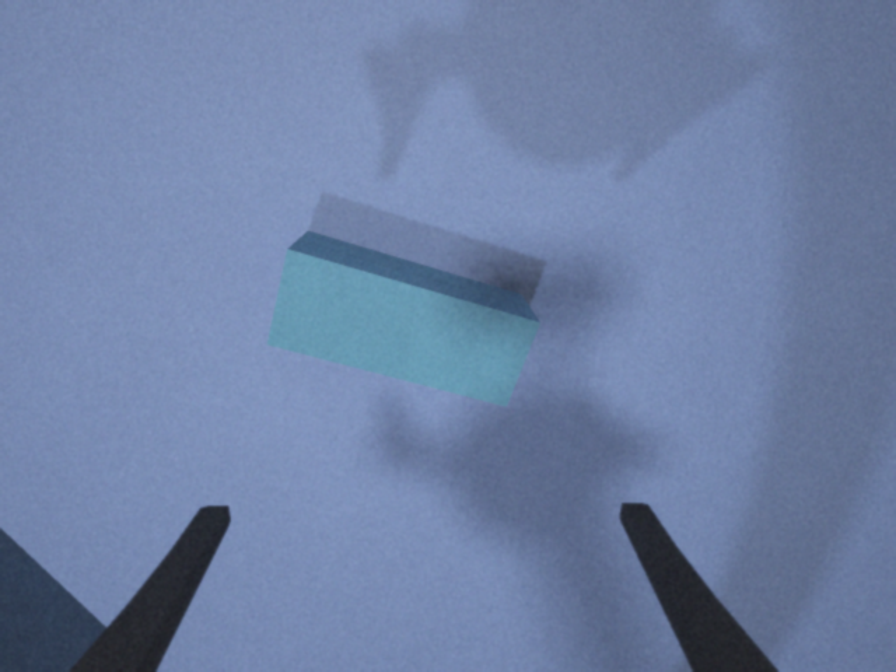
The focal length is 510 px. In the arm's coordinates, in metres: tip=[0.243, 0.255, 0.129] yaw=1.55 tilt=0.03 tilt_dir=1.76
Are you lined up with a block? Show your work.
Block: at (401, 319)
Where the gripper would land: (422, 338)
Error right in the picture ~ -0.009 m
Error up in the picture ~ 0.009 m
Picture right, in the arm's axes = (cos(yaw), sin(yaw)) = (cos(1.55), sin(1.55)) = (0.021, 1.000)
Picture up, in the arm's axes = (-sin(yaw), cos(yaw)) = (-1.000, 0.021)
Move = error right * picture right + error up * picture up = -0.009 * (0.021, 1.000) + 0.009 * (-1.000, 0.021) = (-0.009, -0.009) m
New position = tip + move = (0.243, 0.255) + (-0.009, -0.009) = (0.234, 0.246) m
Length of the move = sqrt((-0.009)**2 + (-0.009)**2) = 0.013 m
Lined up (within 0.02 m)? 0.013 < 0.02, so yes
